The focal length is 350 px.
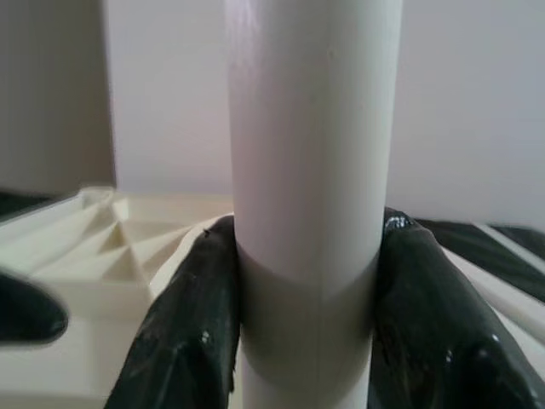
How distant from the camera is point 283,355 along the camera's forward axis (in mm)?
75

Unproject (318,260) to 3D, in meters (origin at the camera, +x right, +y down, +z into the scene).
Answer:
(0.009, 0.012, 0.066)

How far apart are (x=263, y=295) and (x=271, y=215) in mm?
18

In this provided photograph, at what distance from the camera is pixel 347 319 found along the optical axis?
2.83 inches

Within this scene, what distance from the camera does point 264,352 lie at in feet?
0.254

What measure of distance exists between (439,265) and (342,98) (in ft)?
0.116

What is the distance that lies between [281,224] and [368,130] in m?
0.024

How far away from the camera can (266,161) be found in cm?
6.5

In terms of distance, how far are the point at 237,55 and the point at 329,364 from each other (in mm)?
67

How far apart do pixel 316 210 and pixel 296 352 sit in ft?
0.107

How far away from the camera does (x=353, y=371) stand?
0.078m

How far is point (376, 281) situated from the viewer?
0.245 ft

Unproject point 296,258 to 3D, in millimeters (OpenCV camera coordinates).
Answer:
(5, 12, 67)

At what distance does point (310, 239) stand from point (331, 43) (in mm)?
35

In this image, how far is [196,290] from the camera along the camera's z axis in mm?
61

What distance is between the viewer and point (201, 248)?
0.230 feet

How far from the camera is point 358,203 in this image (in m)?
0.065

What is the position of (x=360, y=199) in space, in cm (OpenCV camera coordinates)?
(1.7, 0.0, 6.6)
